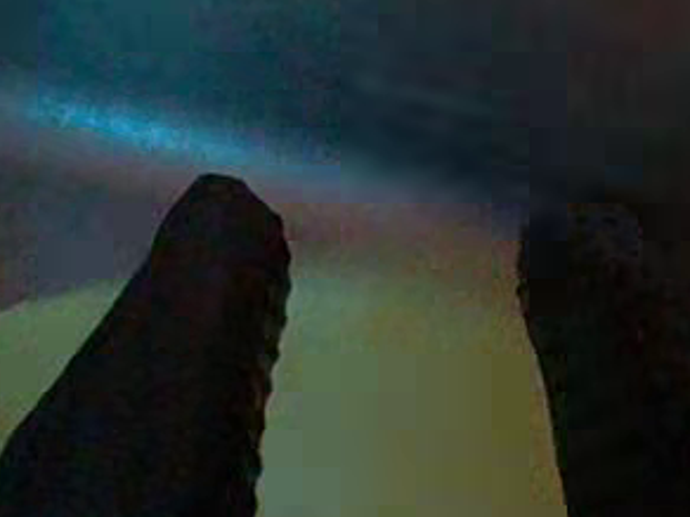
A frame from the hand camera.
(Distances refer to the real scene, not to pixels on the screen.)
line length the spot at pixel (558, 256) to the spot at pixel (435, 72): 10.9 inches
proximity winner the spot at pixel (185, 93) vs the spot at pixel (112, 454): The spot at pixel (112, 454)
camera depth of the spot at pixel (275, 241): 3.5 inches
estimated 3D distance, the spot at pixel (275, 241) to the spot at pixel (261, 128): 11.7 inches
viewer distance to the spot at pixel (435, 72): 14.0 inches
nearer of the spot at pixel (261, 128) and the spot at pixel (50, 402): The spot at pixel (50, 402)
